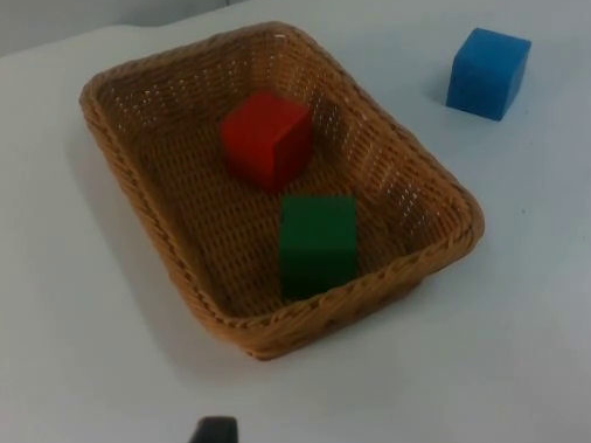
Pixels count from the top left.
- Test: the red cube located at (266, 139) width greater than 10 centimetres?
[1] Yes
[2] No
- [2]
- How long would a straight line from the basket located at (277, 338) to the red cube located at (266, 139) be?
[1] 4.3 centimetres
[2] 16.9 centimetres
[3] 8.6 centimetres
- [2]
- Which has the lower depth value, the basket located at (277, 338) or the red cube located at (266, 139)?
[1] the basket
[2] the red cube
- [1]
